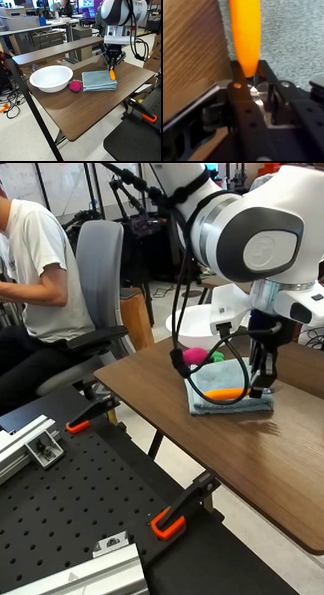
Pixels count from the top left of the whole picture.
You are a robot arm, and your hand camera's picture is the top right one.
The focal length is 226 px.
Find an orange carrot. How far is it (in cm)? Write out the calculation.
Location: (245, 9)
Endpoints: (230, 9), (260, 7)
Span in pixels = √((260 − 230)² + (9 − 7)²) = 30 px
Physical span ≈ 2.1 cm
Depth = focal length × physical span ÷ span in pixels = 226 × 2.1 ÷ 30 = 15.8 cm
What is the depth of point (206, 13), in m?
0.200
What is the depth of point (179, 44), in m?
0.204
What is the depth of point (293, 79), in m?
0.193
